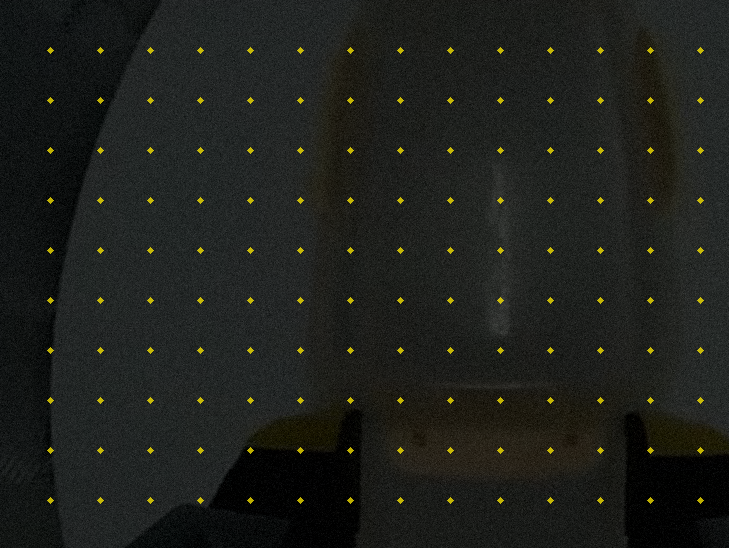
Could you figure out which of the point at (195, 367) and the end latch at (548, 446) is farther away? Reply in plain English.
The point at (195, 367) is farther.
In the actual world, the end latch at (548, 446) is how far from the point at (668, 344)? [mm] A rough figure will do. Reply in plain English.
The distance is about 48 mm.
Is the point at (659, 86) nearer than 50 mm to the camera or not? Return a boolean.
false
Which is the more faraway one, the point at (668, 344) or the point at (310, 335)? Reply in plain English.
The more distant is the point at (310, 335).
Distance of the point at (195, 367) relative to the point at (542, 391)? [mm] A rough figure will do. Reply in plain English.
That's roughly 117 mm.
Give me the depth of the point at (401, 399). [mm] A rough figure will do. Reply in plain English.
Approximately 131 mm.
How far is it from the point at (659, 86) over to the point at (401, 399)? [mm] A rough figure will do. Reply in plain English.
141 mm or so.
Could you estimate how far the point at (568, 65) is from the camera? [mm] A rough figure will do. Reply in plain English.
Depth: 138 mm.
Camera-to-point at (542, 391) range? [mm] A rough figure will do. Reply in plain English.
It's 120 mm away.
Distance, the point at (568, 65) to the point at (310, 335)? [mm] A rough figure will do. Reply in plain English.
That's roughly 130 mm.
